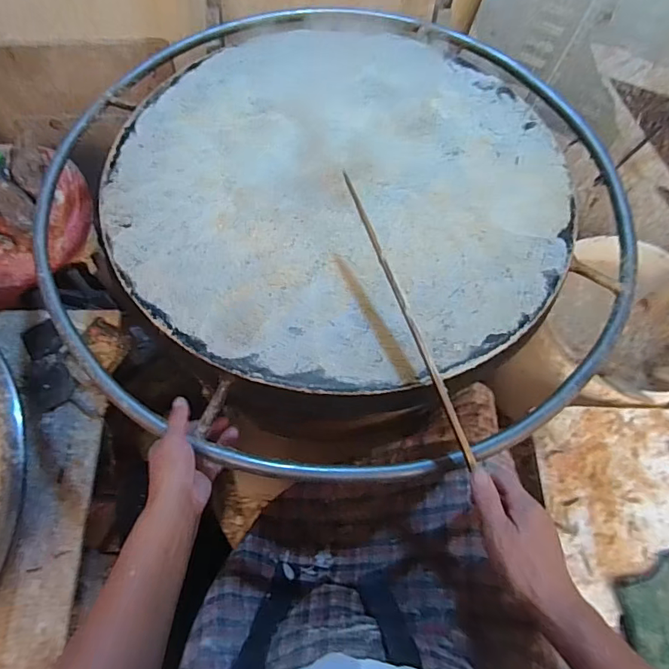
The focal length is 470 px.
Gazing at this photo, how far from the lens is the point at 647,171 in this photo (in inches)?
36.79

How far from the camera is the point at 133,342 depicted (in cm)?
122.3

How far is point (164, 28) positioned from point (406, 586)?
1.11m

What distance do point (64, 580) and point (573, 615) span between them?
607 millimetres

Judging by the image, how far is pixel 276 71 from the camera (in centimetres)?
72.4

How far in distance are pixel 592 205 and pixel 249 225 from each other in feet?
2.58

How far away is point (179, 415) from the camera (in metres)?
0.50

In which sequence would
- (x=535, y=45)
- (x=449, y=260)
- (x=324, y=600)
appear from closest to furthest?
(x=324, y=600) < (x=449, y=260) < (x=535, y=45)

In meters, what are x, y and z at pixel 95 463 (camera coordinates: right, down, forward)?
(-0.363, 0.193, 0.675)

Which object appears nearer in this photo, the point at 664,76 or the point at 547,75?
the point at 664,76

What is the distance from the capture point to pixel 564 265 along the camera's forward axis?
0.62 meters

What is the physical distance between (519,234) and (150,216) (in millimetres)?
483

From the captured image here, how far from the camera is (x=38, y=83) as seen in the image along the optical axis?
101.5 centimetres

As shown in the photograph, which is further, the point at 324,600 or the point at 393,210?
the point at 393,210

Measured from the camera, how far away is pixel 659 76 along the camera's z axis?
2.777 feet

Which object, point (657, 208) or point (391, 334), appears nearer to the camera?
point (391, 334)

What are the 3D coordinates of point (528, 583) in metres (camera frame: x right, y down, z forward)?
(0.156, 0.204, 0.413)

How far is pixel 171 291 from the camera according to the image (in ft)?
1.82

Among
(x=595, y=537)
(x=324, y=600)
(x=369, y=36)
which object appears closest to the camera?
(x=324, y=600)

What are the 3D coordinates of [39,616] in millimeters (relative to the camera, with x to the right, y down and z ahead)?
(-396, 375, 593)

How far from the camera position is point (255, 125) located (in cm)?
68.3

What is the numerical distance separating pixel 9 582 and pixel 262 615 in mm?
362

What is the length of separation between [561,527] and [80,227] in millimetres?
892
